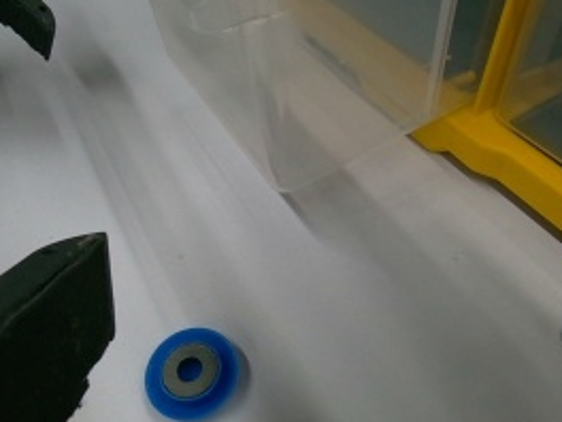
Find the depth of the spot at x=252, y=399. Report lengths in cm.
around 14.4 centimetres
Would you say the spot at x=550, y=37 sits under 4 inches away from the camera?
nope
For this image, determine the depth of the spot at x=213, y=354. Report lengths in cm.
around 14.6 centimetres
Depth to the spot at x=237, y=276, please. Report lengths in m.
around 0.173 metres
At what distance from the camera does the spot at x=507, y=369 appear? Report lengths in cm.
around 14.3 centimetres
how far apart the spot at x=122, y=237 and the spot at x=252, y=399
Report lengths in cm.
around 8.6 centimetres
